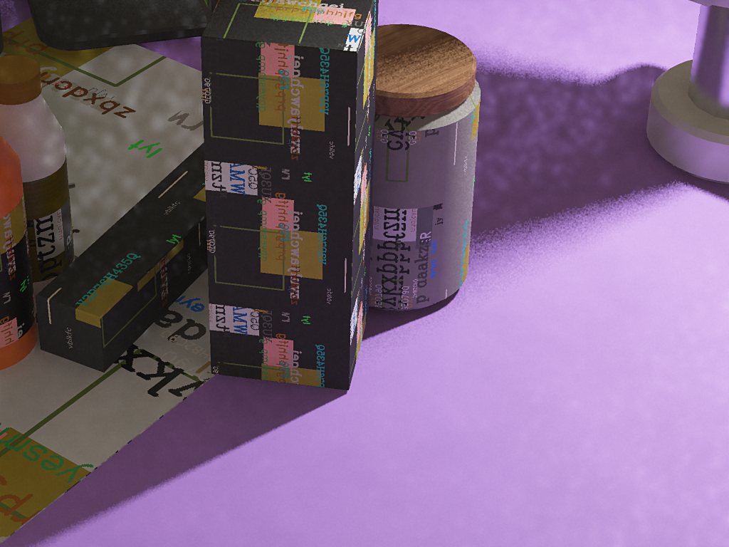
Tell me the distance from the viewpoint to the box at pixel x=289, y=186. (Unit: mm) No need to be exact.
=> 937 mm
Tell me the distance from the viewpoint to the jar at pixel x=421, y=167. (Unit: mm) No need to be exact.
=> 1004 mm
Tell me the distance from the viewpoint to the point at x=599, y=229. (Unit: mm) No need to be exact.
=> 1139 mm
Tell me the distance from the viewpoint to the point at x=87, y=219. (Unit: mm) No need to be exact.
=> 1133 mm
Tell me the distance from the viewpoint to the point at x=105, y=300. (Unit: mm) No need to be exact.
=> 1006 mm
Tell me the distance from the viewpoint to the point at x=270, y=9. (Unit: mm) No need to be exact.
=> 917 mm
Depth estimate for the point at x=391, y=204, please. (Unit: mm) No need to be exact.
=> 1017 mm
I want to know how far the point at x=396, y=128 is from the camera. (Unit: mm) No need to be exact.
=> 989 mm
